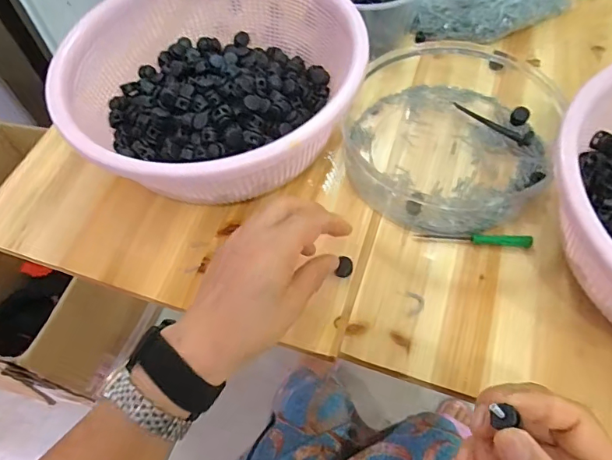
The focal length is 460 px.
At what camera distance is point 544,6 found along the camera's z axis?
53.7cm

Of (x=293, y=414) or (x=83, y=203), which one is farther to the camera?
(x=293, y=414)

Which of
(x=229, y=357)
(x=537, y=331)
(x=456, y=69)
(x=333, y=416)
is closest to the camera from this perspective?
(x=229, y=357)

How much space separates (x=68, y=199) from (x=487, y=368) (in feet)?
1.38

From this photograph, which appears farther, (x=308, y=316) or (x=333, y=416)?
(x=333, y=416)

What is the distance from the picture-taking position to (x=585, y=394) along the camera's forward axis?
33.2 cm

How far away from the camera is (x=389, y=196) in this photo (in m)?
0.43

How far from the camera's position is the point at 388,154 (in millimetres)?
458

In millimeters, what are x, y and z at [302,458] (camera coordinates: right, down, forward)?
(-4, 279, 561)

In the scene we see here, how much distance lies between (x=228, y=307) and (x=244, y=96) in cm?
22.3

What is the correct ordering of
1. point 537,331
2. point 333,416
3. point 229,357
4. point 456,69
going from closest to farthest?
point 229,357
point 537,331
point 456,69
point 333,416

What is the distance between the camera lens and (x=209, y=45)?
1.681ft

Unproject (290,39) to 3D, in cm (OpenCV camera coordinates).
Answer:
(-1.8, -22.9, 55.2)

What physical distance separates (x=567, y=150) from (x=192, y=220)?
31.6 centimetres

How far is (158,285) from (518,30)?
0.49 m

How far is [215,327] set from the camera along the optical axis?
0.28m

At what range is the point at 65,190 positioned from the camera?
474 millimetres

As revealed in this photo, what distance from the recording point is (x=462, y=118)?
473 millimetres

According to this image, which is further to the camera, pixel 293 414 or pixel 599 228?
pixel 293 414

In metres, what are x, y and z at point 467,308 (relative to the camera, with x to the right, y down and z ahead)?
(0.131, 0.064, 0.373)

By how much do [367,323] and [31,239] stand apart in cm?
32.9

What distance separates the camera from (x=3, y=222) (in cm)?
45.5

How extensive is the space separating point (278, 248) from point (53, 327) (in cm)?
68.0
